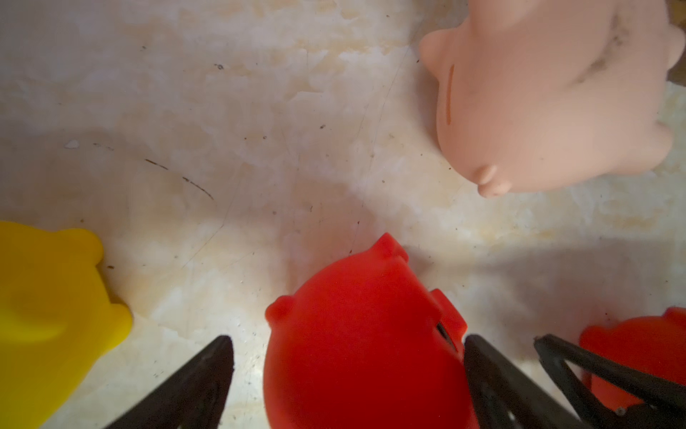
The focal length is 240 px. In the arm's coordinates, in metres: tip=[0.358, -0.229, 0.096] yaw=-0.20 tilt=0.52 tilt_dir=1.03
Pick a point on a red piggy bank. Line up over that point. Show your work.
Red piggy bank: at (375, 359)
Spot straight below the gripper: (346, 348)
Gap right in the picture ~ 0.007 m
Gap up in the picture ~ 0.005 m, ignoring height (the point only appears below the landing spot because of the viewpoint)
Picture right, in the arm's axes = (cos(yaw), sin(yaw)) = (cos(-0.20), sin(-0.20)) = (0.980, -0.199)
Picture up, in the arm's axes = (-sin(yaw), cos(yaw)) = (0.199, 0.980)
Move = gap right * picture right + gap up * picture up = 0.007 * (0.980, -0.199) + 0.005 * (0.199, 0.980) = (0.008, 0.004) m
Goal = tip + move = (0.358, -0.229) + (0.008, 0.004) = (0.366, -0.225) m
Length of the move = sqrt(0.008**2 + 0.004**2) = 0.009 m
Lined up already (within 0.02 m)? 0.009 < 0.02, so yes
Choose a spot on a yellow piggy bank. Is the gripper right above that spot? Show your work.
Yellow piggy bank: at (63, 325)
Spot straight below the gripper: (346, 348)
Gap right in the picture ~ -0.117 m
Gap up in the picture ~ 0.006 m
Picture right, in the arm's axes = (cos(yaw), sin(yaw)) = (cos(-0.20), sin(-0.20)) = (0.980, -0.199)
Picture up, in the arm's axes = (-sin(yaw), cos(yaw)) = (0.199, 0.980)
Move = gap right * picture right + gap up * picture up = -0.117 * (0.980, -0.199) + 0.006 * (0.199, 0.980) = (-0.113, 0.029) m
Goal = tip + move = (0.358, -0.229) + (-0.113, 0.029) = (0.245, -0.200) m
Length of the move = sqrt((-0.113)**2 + 0.029**2) = 0.117 m
Lined up (within 0.02 m)? 0.117 >= 0.02, so no
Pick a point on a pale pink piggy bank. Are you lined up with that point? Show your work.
Pale pink piggy bank: at (551, 72)
Spot straight below the gripper: (346, 348)
Gap right in the picture ~ 0.090 m
Gap up in the picture ~ 0.107 m
Picture right, in the arm's axes = (cos(yaw), sin(yaw)) = (cos(-0.20), sin(-0.20)) = (0.980, -0.199)
Picture up, in the arm's axes = (-sin(yaw), cos(yaw)) = (0.199, 0.980)
Move = gap right * picture right + gap up * picture up = 0.090 * (0.980, -0.199) + 0.107 * (0.199, 0.980) = (0.109, 0.087) m
Goal = tip + move = (0.358, -0.229) + (0.109, 0.087) = (0.467, -0.142) m
Length of the move = sqrt(0.109**2 + 0.087**2) = 0.139 m
Lined up (within 0.02 m)? 0.139 >= 0.02, so no
